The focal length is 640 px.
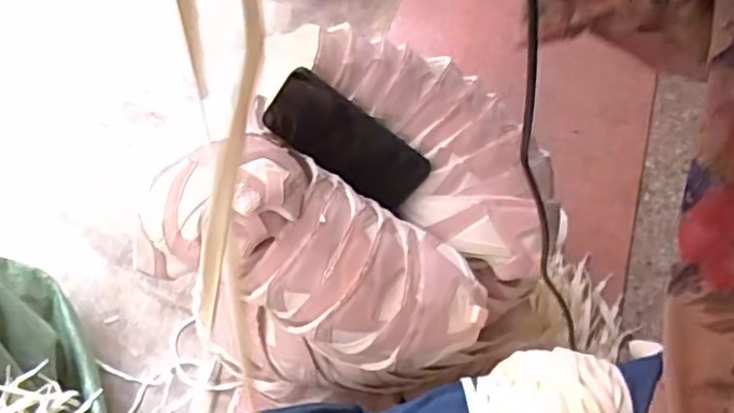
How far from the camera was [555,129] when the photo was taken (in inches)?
43.64

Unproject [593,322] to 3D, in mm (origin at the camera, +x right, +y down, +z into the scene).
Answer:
(336, 171, 955)

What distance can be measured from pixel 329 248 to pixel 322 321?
0.07 meters

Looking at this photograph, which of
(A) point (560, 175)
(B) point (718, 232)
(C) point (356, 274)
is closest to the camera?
(B) point (718, 232)

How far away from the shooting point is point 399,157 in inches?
25.72

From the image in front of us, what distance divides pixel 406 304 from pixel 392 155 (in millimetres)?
164

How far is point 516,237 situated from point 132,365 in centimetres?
64.0

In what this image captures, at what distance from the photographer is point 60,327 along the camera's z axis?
900 mm

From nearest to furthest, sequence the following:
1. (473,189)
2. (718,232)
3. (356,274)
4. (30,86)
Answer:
(718,232), (356,274), (473,189), (30,86)

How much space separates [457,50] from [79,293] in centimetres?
81.2

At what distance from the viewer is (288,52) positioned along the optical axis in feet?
2.50

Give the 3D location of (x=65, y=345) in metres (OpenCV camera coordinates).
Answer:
(-0.420, 0.194, 0.897)

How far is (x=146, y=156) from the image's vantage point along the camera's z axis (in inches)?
46.60

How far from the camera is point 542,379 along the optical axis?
465 millimetres

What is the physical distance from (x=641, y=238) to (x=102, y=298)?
0.87 meters

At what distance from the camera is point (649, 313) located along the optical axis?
969mm

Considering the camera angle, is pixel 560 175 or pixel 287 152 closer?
pixel 287 152

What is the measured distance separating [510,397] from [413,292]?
5.35 inches

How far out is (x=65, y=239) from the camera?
44.38 inches

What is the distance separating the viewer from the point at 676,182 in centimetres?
107.5

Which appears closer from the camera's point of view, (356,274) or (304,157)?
(356,274)

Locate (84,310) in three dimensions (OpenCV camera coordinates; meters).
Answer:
(-0.454, 0.167, 1.037)

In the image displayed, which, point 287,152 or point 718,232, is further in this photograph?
point 287,152
